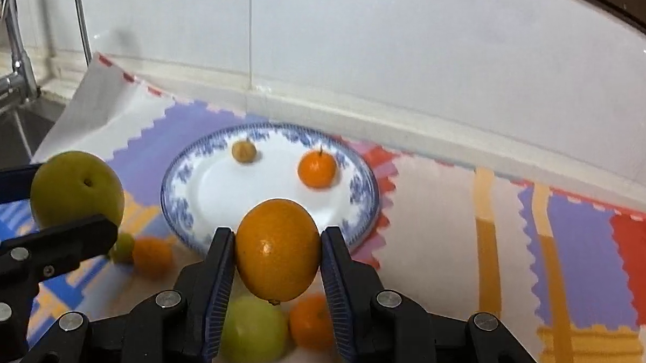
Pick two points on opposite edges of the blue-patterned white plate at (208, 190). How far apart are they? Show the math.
Actual size ~ 22.0 cm
Edge pixels: (161, 191), (376, 182)
Size in pixels = sqrt((376 - 161)**2 + (191 - 182)**2) = 215 px
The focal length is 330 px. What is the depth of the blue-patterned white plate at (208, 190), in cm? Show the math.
Depth = focal length * actual size / size in pixels = 330 * 22.0 / 215 = 33.8 cm
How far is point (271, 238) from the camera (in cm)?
10.7
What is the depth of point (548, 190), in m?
0.313
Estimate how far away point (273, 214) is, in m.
0.114
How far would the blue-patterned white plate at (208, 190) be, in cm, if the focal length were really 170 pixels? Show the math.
Depth = focal length * actual size / size in pixels = 170 * 22.0 / 215 = 17.4 cm
